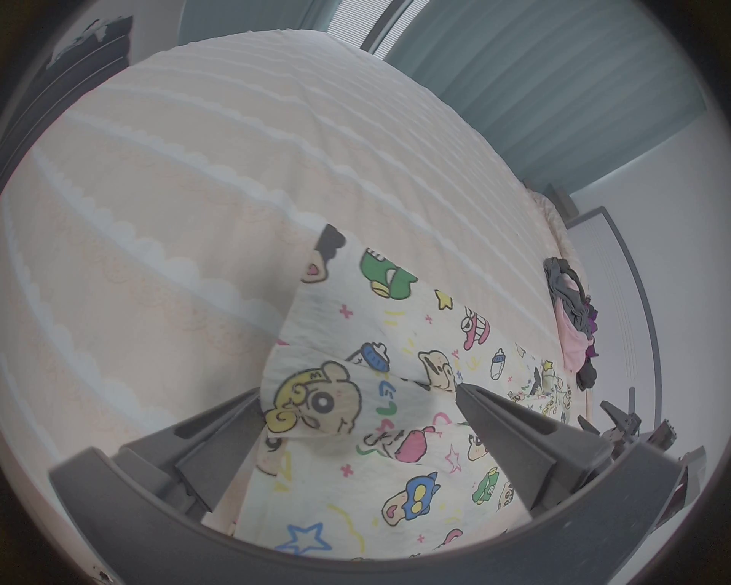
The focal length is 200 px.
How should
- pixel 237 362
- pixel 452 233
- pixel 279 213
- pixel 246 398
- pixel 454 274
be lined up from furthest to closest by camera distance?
pixel 452 233 > pixel 454 274 > pixel 279 213 > pixel 237 362 > pixel 246 398

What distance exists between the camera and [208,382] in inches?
3.18

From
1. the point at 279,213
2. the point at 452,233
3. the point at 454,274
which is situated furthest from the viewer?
the point at 452,233

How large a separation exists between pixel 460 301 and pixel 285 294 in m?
0.17

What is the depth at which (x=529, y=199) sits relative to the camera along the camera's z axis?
30.76 inches

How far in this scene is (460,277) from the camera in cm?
21.2

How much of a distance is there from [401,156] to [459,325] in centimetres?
23.5

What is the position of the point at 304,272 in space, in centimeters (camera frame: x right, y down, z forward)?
(-3.9, -1.3, 12.4)

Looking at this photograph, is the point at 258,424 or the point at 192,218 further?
the point at 192,218

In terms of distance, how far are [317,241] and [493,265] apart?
0.27 meters

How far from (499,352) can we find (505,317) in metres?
0.07

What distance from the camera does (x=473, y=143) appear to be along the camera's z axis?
0.56 m

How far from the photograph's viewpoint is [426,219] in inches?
8.44

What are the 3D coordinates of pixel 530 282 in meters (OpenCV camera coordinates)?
(0.362, -0.023, 0.355)

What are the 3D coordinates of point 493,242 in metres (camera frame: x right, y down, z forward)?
(0.224, -0.087, 0.301)

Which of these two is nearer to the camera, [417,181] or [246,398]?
[246,398]

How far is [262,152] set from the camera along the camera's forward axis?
0.14 metres

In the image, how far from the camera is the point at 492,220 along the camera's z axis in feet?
1.11

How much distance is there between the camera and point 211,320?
9.1 centimetres

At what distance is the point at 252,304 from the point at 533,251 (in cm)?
67.6

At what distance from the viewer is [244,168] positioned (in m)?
0.13

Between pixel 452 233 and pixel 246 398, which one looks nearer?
pixel 246 398

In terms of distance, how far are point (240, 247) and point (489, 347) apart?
0.837 ft
